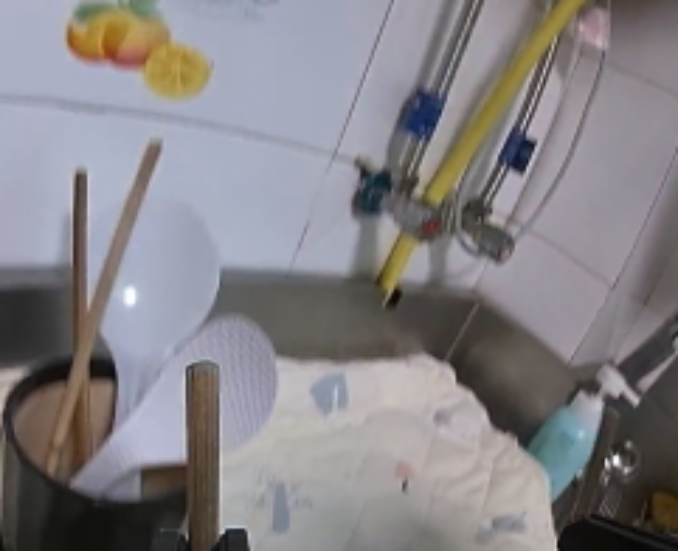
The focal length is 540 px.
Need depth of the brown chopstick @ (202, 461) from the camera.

4.3 inches.

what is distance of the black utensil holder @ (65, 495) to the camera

6.9 inches.

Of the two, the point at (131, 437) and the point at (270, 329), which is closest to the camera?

The point at (131, 437).

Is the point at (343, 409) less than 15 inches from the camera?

No.

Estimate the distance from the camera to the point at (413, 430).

20.5 inches.

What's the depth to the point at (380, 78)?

17.0 inches.

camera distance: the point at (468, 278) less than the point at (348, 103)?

No.

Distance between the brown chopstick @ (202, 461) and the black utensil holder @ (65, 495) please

4.3 inches.

